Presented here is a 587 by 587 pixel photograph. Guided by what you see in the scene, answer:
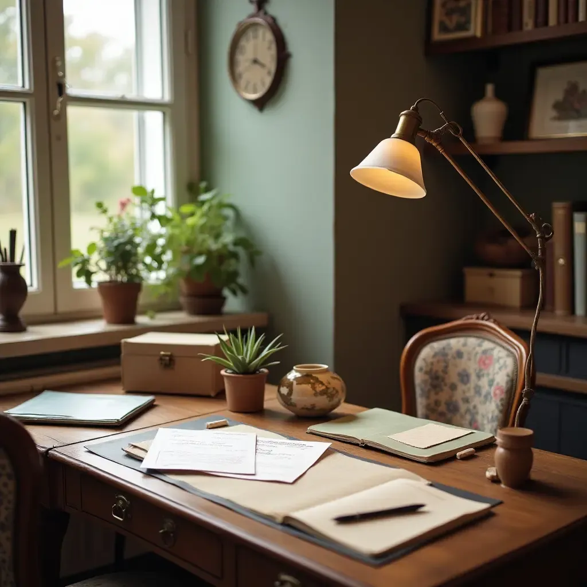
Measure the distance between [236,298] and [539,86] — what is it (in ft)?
4.59

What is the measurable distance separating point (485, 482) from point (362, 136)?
153 cm

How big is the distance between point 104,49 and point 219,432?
1.71 metres

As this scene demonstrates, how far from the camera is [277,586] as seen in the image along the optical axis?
1.32 metres

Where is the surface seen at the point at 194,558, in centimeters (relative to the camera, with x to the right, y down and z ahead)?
(-19, 49, 150)

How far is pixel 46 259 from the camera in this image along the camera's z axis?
285cm

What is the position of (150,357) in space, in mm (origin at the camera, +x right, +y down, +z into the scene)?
(-421, 188, 2369)

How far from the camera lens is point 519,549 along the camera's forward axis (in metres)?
1.30

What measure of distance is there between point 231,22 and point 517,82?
1.14 meters

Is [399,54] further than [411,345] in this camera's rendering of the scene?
Yes

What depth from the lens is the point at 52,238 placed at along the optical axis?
287cm

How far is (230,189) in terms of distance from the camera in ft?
10.3

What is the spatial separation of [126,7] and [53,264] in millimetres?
1013

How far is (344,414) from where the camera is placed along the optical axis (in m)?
2.09

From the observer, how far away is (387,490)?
150 cm

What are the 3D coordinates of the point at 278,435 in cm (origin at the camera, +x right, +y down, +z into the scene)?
(-3, 33, 189)

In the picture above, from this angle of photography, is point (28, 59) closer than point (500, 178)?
Yes

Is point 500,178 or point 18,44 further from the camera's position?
point 500,178

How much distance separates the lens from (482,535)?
1350 mm

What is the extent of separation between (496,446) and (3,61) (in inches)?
80.7

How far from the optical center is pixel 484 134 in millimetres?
3020
